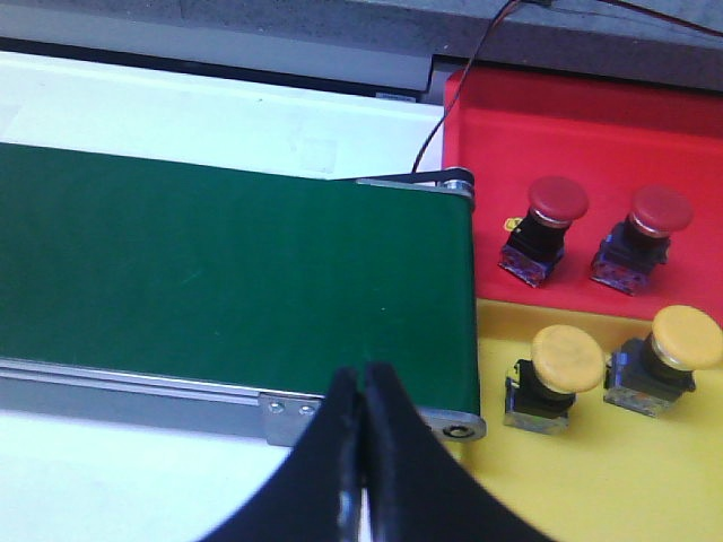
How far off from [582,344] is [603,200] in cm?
21.6

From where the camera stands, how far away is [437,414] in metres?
0.28

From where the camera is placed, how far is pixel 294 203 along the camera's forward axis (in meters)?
0.35

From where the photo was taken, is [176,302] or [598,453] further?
[598,453]

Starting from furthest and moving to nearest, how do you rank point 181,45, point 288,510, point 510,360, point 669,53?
point 181,45
point 669,53
point 510,360
point 288,510

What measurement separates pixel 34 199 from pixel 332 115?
0.857 feet

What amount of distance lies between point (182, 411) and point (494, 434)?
0.19 m

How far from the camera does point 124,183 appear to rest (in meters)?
0.35

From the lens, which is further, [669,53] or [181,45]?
[181,45]

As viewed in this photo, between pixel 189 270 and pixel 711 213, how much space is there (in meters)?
0.42

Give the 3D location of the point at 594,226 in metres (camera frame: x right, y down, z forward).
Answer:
(0.191, -0.026, 0.450)

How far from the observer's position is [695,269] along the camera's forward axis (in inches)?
16.89

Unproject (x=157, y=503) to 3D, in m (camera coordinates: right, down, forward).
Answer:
(-0.109, 0.134, 0.307)

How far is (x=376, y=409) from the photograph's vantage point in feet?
0.30

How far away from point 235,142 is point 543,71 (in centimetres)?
27.8

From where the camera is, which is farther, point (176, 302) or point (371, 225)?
point (371, 225)

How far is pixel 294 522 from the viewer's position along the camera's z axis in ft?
0.21

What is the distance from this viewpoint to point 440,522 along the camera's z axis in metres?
0.06

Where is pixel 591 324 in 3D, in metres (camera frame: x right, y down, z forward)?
(0.154, 0.044, 0.368)

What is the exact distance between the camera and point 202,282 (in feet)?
1.02

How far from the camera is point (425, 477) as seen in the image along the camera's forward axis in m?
0.07

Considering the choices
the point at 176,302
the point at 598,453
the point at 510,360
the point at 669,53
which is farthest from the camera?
the point at 669,53

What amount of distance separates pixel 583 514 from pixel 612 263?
17.0 centimetres
